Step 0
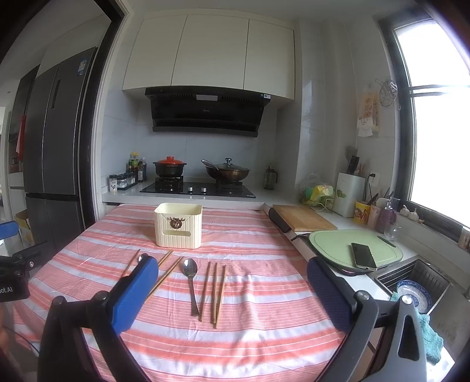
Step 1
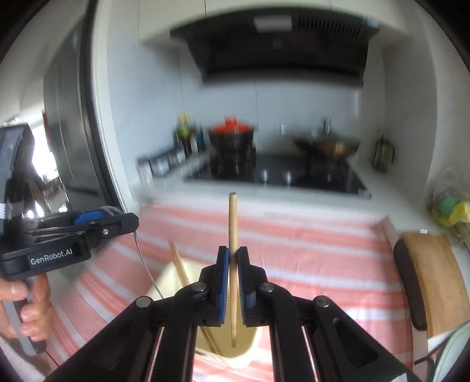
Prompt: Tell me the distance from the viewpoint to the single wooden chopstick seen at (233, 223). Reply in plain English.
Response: Roughly 130 mm from the viewpoint.

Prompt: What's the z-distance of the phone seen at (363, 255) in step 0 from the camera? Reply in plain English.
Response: Somewhere near 436 mm.

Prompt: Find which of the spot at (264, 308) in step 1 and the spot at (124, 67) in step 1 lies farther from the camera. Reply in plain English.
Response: The spot at (124, 67) in step 1 is the farther one.

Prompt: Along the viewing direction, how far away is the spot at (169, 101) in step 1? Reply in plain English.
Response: It's roughly 884 mm from the lens.

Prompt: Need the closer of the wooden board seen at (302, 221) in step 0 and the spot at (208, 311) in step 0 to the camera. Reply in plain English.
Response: The spot at (208, 311) in step 0, by the look of it.

